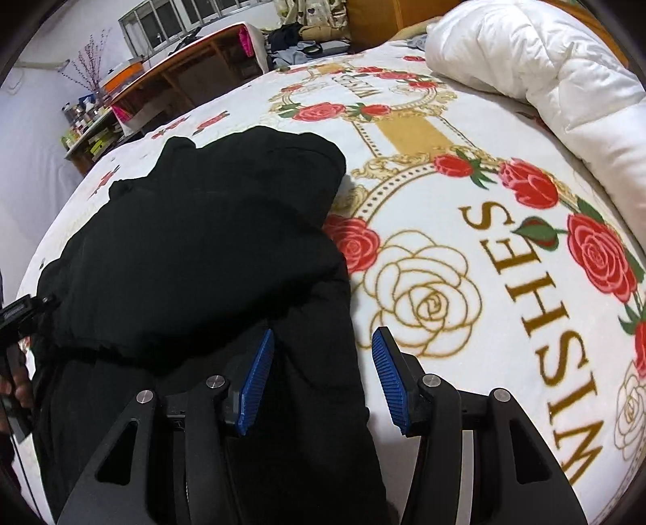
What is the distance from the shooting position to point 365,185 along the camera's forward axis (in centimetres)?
23.8

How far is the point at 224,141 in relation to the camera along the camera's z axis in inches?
9.93

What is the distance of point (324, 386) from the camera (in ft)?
0.365

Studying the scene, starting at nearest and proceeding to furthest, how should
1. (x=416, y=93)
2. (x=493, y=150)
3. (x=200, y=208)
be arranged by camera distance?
(x=200, y=208), (x=493, y=150), (x=416, y=93)

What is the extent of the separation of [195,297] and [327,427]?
9.7cm

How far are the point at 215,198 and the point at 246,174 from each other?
43 millimetres

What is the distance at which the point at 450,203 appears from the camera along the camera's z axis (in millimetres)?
203

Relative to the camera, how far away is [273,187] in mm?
172

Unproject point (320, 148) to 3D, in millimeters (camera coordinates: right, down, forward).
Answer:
(-1, -112, 208)

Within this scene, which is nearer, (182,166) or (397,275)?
(397,275)

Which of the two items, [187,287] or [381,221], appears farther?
[381,221]

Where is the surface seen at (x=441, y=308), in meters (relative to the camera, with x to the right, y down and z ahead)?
(0.081, 0.025, 0.153)

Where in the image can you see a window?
(181, 20)

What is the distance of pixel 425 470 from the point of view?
0.039 m

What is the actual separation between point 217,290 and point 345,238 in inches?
4.49

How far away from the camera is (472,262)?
16.6 cm

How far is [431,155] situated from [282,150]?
17.3 cm

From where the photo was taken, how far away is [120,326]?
4.55 inches
